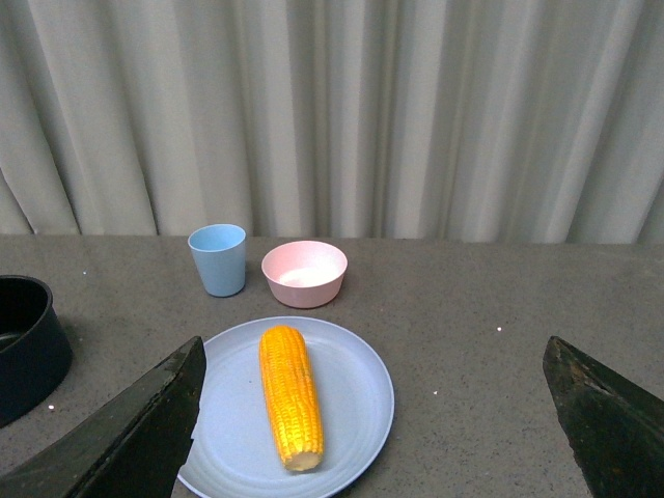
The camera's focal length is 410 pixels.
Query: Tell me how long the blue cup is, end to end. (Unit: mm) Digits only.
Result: 104
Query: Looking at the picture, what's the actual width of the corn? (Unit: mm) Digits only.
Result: 47
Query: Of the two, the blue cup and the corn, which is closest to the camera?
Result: corn
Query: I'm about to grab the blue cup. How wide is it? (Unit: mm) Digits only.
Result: 67
